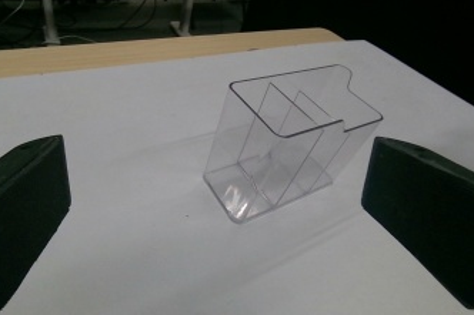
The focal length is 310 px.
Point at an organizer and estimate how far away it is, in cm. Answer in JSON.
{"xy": [289, 147], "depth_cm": 20.3}
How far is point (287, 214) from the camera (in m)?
0.277
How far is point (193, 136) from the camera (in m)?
0.329
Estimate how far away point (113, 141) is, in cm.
30.4
